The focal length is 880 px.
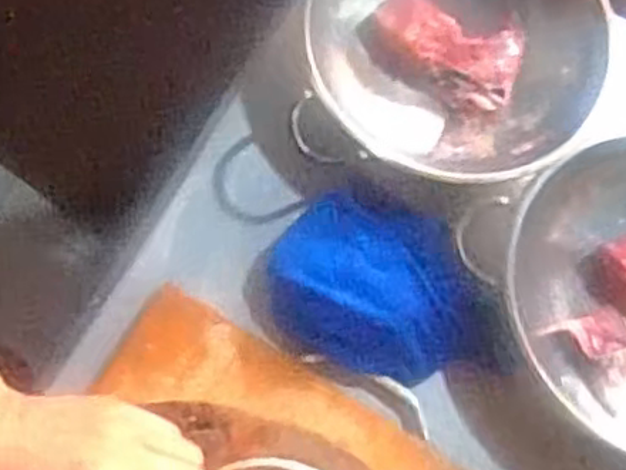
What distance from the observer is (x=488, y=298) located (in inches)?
26.12

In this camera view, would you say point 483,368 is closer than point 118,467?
No

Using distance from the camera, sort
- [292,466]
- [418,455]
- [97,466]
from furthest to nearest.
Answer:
[418,455] → [292,466] → [97,466]

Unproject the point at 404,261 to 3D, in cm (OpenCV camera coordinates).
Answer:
(6.8, 1.9, 67.1)

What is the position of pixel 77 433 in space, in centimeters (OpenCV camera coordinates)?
(-12.6, 10.6, 47.4)

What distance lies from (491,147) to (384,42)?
0.120m

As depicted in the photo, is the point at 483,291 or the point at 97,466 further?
the point at 483,291

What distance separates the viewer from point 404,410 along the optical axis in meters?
0.653

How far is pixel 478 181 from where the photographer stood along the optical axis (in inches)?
25.95

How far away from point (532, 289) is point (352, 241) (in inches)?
5.36

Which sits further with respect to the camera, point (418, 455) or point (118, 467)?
point (418, 455)

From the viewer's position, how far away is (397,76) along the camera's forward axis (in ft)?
2.307

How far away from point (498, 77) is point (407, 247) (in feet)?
0.507

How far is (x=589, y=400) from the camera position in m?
0.649

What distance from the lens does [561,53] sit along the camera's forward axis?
0.678m

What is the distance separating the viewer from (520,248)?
2.199 feet

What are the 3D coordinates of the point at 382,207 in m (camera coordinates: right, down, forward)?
(0.052, -0.022, 0.673)

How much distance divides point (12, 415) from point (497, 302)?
359 mm

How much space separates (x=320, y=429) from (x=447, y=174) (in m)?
0.207

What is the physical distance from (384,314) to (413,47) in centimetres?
20.9

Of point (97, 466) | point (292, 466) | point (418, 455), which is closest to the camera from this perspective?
point (97, 466)

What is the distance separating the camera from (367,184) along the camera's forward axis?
2.206ft

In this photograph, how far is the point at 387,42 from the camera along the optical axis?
69.5cm
